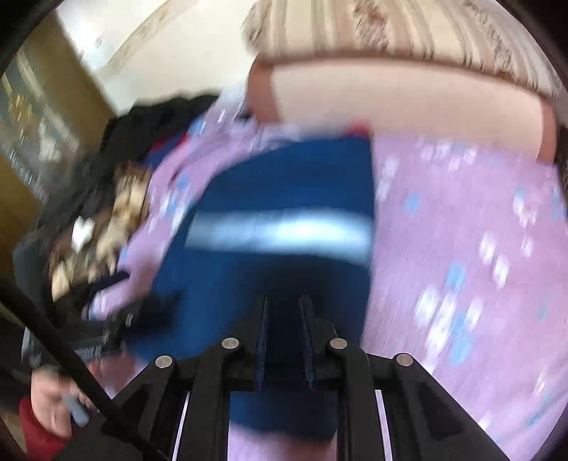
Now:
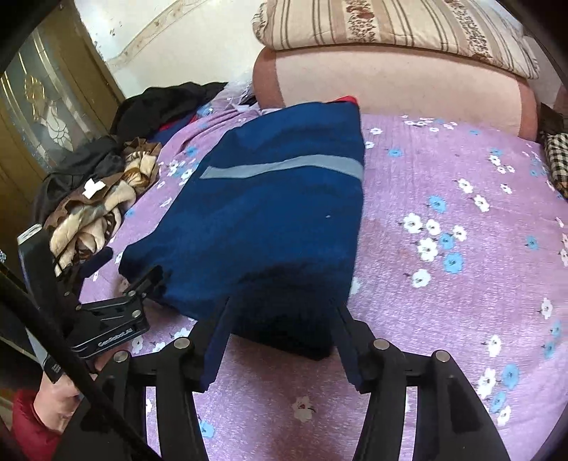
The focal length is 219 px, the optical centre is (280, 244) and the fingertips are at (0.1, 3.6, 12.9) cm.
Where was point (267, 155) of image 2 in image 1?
[264, 202]
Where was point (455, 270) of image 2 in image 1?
[461, 359]
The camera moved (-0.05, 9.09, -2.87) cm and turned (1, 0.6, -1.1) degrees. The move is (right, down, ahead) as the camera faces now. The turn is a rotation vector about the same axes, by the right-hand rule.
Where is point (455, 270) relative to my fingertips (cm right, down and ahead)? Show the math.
Same point in image 1: (461, 359)
Lens distortion: too large to triangulate
Depth by eye ~ 16.4 cm
Right of the camera ~ 17.5 cm
Down from the camera ~ 2.6 cm
Offset = (right, down, depth) - fingertips = (17.5, 2.6, 16.4) - (0.1, 3.6, 12.9) = (17.4, -1.0, 3.5) cm
Is that point where the fingertips would close? no
